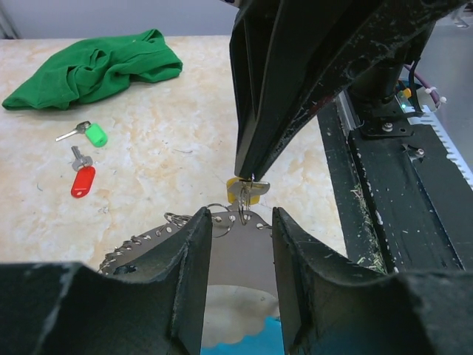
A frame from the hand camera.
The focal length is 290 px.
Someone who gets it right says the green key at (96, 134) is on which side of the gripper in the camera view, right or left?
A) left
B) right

A

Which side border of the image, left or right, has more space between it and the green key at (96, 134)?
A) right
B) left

A

